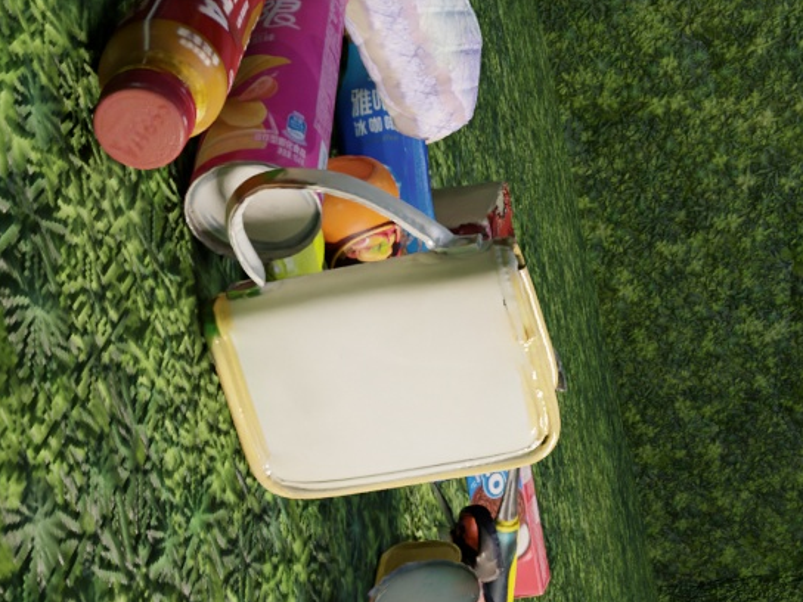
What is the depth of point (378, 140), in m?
0.96
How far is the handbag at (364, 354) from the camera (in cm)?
67.6
